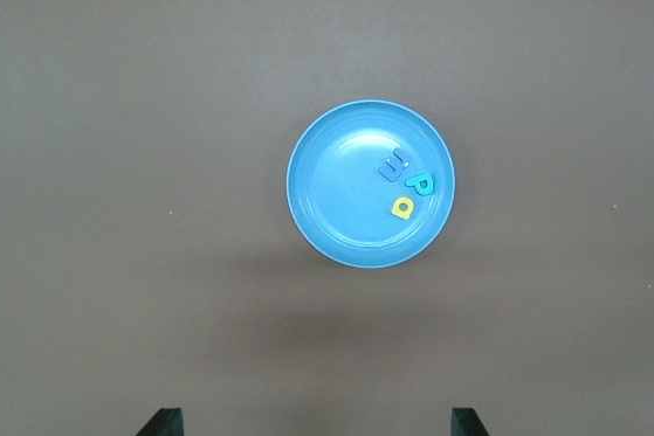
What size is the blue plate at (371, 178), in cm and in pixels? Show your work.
True size ≈ 19.6 cm
Opposite edges: (287, 183), (454, 183)
Size in the image = 454 - 287 = 167 px
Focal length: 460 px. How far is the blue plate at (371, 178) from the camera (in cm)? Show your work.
Depth = focal length · true size / size in the image = 460 · 19.6 / 167 = 54.0 cm
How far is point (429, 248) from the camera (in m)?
0.571
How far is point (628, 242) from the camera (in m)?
0.569
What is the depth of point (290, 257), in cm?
57.4
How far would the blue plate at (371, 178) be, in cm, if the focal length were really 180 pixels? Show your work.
Depth = focal length · true size / size in the image = 180 · 19.6 / 167 = 21.1 cm
